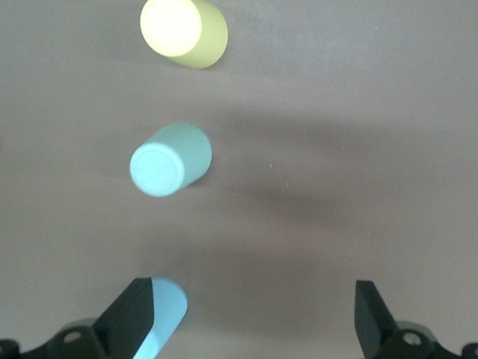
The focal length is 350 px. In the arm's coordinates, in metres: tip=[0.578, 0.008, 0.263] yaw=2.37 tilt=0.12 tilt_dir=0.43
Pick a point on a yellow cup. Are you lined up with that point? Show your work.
Yellow cup: pixel (182, 26)
Where the gripper would land: (278, 163)
Offset right in the image: about -0.081 m
Offset up in the image: about 0.146 m
Image right, in the arm's axes = (cos(yaw), sin(yaw)) = (cos(2.37), sin(2.37)) = (-0.717, 0.697)
Image up, in the arm's axes = (-sin(yaw), cos(yaw)) = (-0.697, -0.717)
Move = offset right * image right + offset up * image up = -0.081 * (-0.717, 0.697) + 0.146 * (-0.697, -0.717) = (-0.044, -0.161) m
New position = tip + move = (0.578, 0.008) + (-0.044, -0.161) = (0.534, -0.153) m
Distance to move = sqrt((-0.044)^2 + (-0.161)^2) = 0.167 m
Lined up (within 0.02 m)? 0.167 >= 0.02, so no
